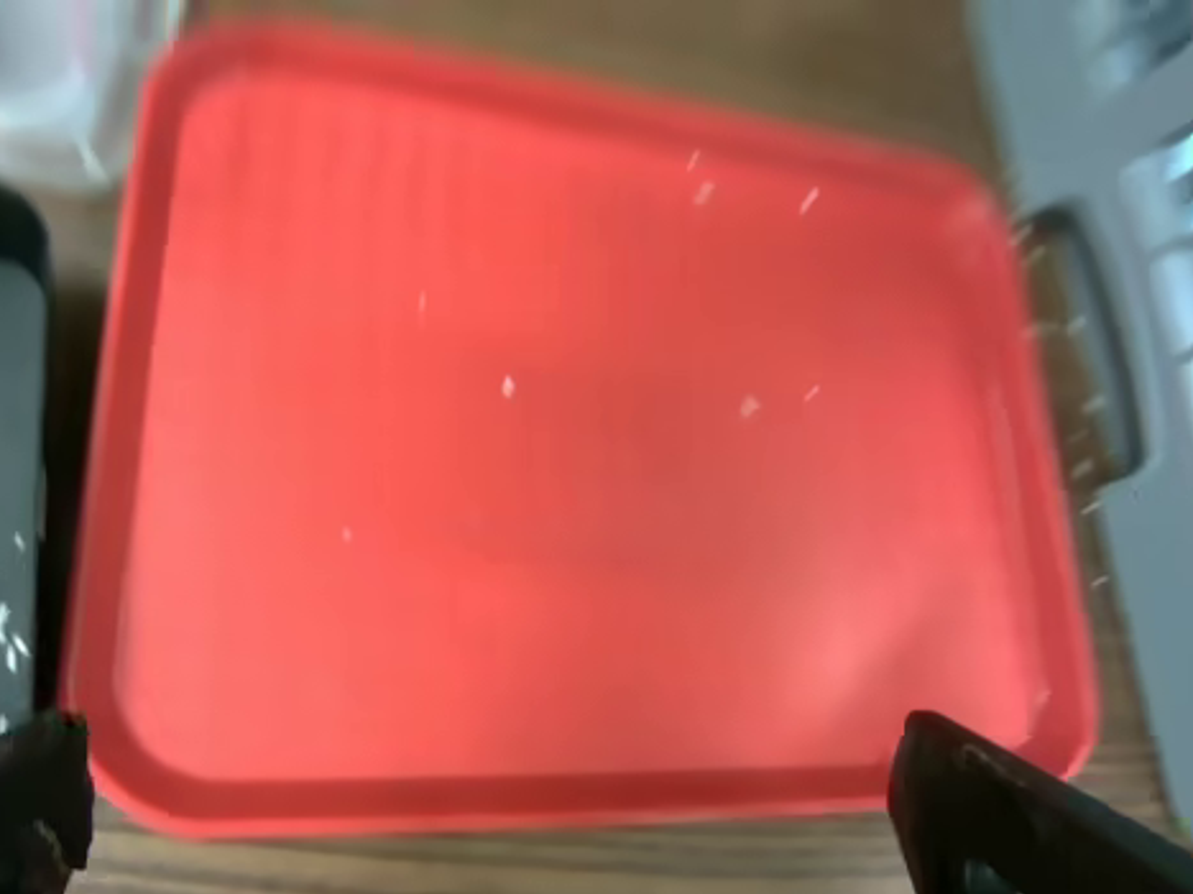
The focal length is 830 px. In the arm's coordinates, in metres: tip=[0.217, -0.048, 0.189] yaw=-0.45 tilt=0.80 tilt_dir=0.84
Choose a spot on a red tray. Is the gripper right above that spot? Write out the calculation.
Red tray: pixel (573, 512)
Spot straight below the gripper: (330, 733)
Gap right in the picture ≈ 0.086 m
Gap up in the picture ≈ 0.082 m
Picture right, in the arm's axes = (cos(yaw), sin(yaw)) = (cos(-0.45), sin(-0.45)) = (0.900, -0.435)
Picture up, in the arm's axes = (-sin(yaw), cos(yaw)) = (0.435, 0.900)
Move = gap right · picture right + gap up · picture up = 0.086 · (0.900, -0.435) + 0.082 · (0.435, 0.900) = (0.113, 0.036) m
Goal = tip + move = (0.217, -0.048) + (0.113, 0.036) = (0.330, -0.012) m
Length of the move = √(0.113² + 0.036²) = 0.119 m
Lined up (within 0.02 m)? 0.119 ≥ 0.02, so no
